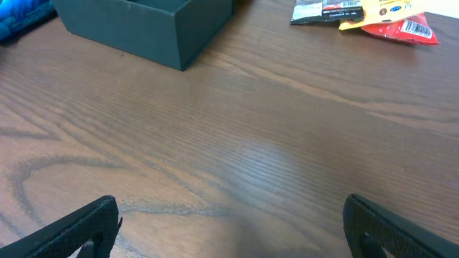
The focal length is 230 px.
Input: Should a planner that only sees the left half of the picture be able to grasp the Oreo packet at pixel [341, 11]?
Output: no
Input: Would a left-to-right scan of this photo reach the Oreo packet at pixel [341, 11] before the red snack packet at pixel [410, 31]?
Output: yes
